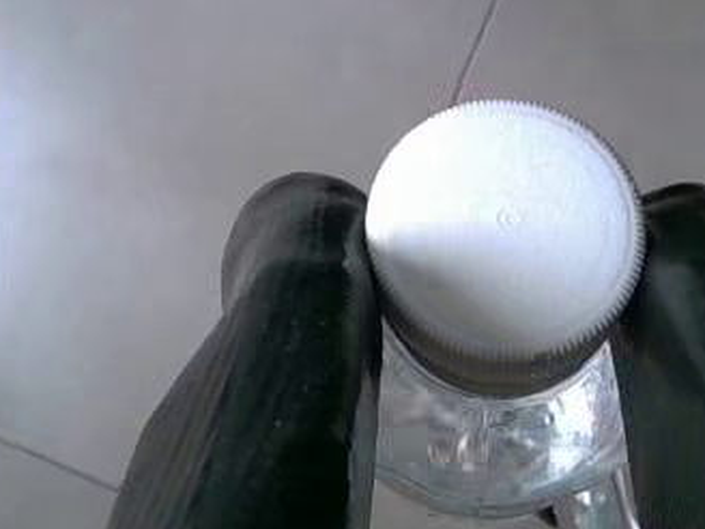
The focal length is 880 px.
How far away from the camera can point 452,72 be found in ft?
2.119

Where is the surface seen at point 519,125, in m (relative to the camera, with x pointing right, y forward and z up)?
(0.016, 0.083, 0.013)

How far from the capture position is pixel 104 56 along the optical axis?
68.7 cm

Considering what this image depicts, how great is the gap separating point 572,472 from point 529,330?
0.042 metres

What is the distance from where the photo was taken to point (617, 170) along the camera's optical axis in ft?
0.270

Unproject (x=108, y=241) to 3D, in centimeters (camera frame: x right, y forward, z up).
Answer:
(-19.0, 70.0, 1.9)

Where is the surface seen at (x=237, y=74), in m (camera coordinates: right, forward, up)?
(-0.089, 0.671, 0.148)

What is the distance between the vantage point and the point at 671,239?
2.88 inches

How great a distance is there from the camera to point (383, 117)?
2.154 ft

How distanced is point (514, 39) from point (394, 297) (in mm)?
593

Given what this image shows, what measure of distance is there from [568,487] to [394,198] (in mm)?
56

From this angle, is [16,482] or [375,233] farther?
[16,482]

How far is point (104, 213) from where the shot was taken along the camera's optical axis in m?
0.699

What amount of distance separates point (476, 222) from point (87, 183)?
656 millimetres

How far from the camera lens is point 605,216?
0.079 metres

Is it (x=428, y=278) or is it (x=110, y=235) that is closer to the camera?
(x=428, y=278)

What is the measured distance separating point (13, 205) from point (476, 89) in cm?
37.5

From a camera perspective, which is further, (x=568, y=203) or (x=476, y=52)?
(x=476, y=52)

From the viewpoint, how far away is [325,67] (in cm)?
65.9

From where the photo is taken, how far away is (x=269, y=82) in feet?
2.189
